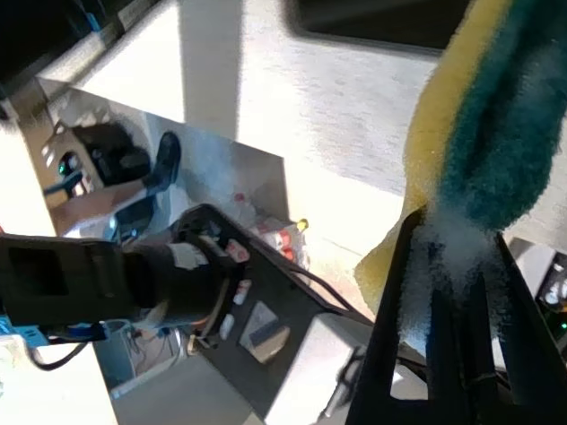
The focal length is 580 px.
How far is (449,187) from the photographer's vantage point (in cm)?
9.9

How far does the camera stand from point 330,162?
1.498 ft

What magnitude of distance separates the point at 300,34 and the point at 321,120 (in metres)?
0.064

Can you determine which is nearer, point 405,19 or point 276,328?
point 405,19

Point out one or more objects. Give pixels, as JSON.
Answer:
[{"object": "sponge", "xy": [517, 79]}]

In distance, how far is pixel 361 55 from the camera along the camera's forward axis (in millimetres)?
395

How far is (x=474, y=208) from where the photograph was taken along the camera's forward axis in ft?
0.321

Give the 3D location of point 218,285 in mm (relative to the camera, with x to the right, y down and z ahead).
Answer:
(-67, 80, 643)

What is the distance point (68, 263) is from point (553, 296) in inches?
34.87

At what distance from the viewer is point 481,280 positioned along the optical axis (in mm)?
97

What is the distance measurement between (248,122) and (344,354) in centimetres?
22.7

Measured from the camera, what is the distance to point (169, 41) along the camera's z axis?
579mm

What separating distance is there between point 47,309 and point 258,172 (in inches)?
65.47

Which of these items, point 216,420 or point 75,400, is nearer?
point 75,400

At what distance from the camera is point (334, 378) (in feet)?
1.768

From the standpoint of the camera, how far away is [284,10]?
1.449 ft

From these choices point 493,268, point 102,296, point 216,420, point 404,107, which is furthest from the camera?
point 216,420

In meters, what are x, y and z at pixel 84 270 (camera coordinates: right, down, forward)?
(-0.165, 0.051, 0.531)
